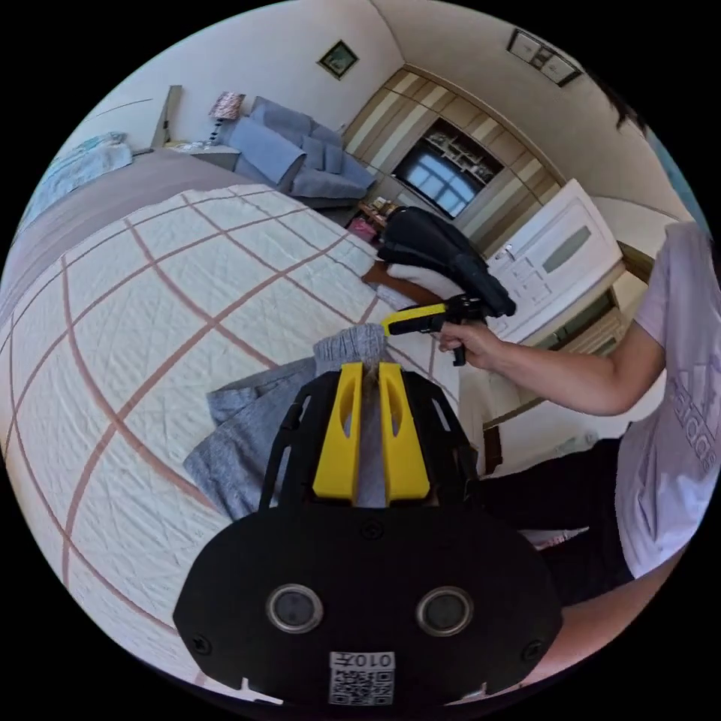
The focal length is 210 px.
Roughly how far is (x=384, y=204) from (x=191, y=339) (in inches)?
83.87

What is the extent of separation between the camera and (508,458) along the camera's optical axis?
1.24m

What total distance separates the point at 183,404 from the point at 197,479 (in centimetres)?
8.0

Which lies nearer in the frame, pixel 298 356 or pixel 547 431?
pixel 298 356

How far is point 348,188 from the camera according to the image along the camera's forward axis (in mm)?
1841

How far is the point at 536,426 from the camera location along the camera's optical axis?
1.14 meters

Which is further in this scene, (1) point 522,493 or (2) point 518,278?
(2) point 518,278

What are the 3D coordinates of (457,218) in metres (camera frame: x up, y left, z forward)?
(2.255, -1.426, 2.493)

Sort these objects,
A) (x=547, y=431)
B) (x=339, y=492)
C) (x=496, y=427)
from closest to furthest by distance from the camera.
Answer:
1. (x=339, y=492)
2. (x=547, y=431)
3. (x=496, y=427)

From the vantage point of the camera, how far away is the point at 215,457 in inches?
6.32

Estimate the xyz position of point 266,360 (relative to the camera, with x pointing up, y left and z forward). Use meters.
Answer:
(0.010, 0.123, 0.256)

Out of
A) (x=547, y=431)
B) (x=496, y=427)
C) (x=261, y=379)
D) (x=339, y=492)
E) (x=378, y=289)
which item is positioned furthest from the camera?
(x=496, y=427)

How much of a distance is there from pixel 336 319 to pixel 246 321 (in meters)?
0.15

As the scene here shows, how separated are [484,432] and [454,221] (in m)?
2.94

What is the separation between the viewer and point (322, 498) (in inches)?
2.41

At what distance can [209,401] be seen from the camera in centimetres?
18.9

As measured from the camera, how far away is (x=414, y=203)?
2.39 m

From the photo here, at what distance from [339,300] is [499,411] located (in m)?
2.16

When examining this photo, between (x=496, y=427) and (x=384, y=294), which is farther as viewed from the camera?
(x=496, y=427)

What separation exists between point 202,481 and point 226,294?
256 mm

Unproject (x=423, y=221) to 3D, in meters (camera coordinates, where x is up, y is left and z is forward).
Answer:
(0.342, -0.144, 0.407)

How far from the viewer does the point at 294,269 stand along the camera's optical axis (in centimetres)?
37.8

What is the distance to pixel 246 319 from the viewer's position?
269 millimetres
